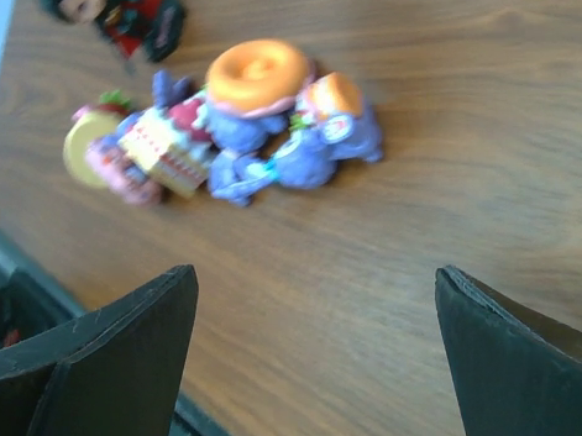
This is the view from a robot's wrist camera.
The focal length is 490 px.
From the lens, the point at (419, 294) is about 8.8 inches away.
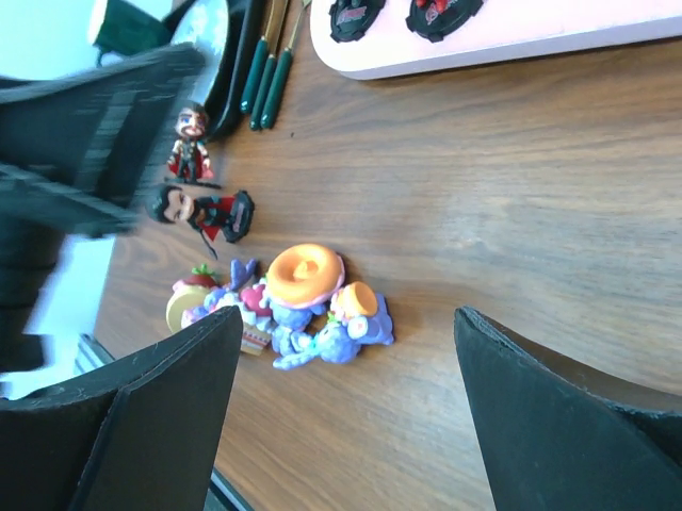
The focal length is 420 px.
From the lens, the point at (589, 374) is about 3.3 inches away.
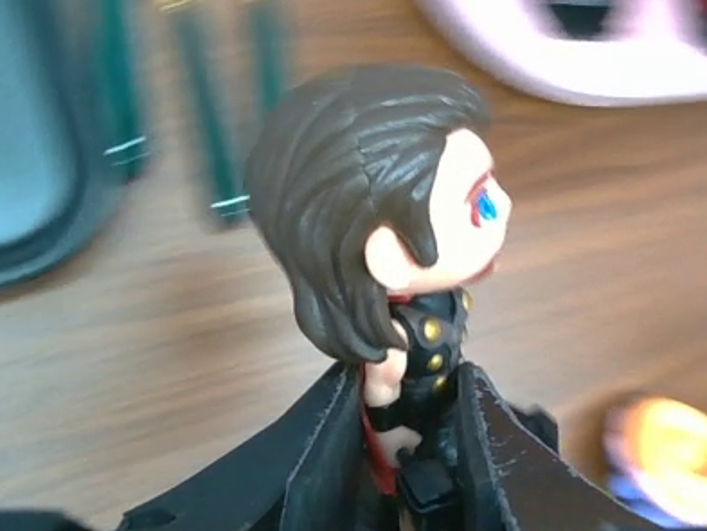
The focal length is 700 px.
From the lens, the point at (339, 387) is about 4.9 inches away.
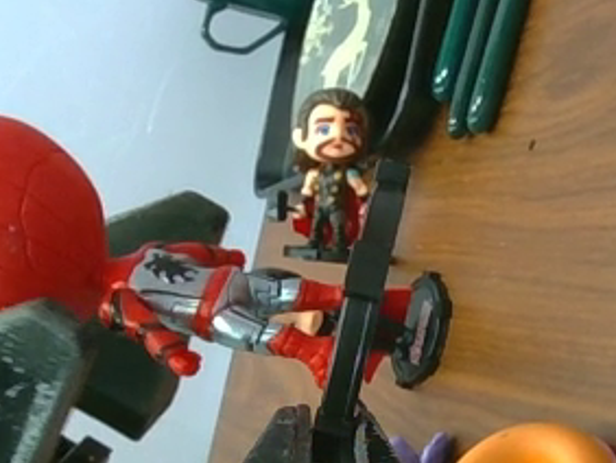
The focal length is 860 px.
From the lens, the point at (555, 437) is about 10.2 inches away.
